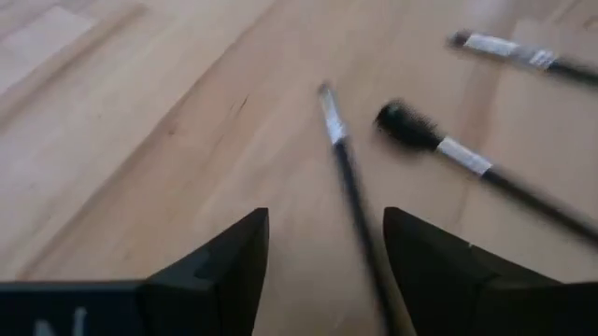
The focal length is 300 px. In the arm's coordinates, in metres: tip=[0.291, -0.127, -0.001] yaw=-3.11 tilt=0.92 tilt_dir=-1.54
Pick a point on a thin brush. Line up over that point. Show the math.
Thin brush: pixel (353, 190)
Spot straight below the gripper: (326, 238)
Error right in the image ~ 0.013 m
Error up in the image ~ 0.021 m
Image right, in the arm's axes = (cos(yaw), sin(yaw)) = (cos(-3.11), sin(-3.11)) = (-1.000, -0.032)
Image up, in the arm's axes = (-sin(yaw), cos(yaw)) = (0.032, -1.000)
Move = error right * image right + error up * image up = 0.013 * (-1.000, -0.032) + 0.021 * (0.032, -1.000) = (-0.012, -0.021) m
New position = tip + move = (0.291, -0.127) + (-0.012, -0.021) = (0.279, -0.148) m
Length of the move = sqrt((-0.012)**2 + (-0.021)**2) = 0.024 m
Lined up before moving (within 0.02 m)? 0.024 >= 0.02, so no
